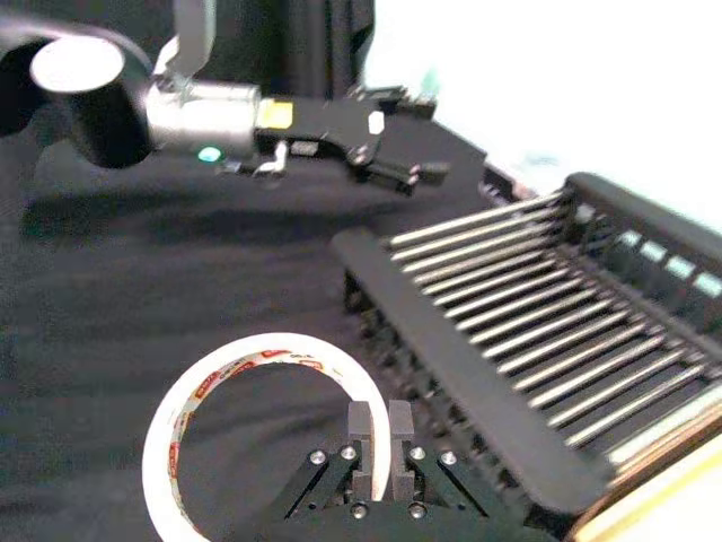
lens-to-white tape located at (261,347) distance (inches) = 7.3
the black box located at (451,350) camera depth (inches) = 9.1
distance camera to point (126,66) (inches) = 12.6
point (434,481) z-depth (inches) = 5.5
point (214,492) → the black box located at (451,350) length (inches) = 6.3
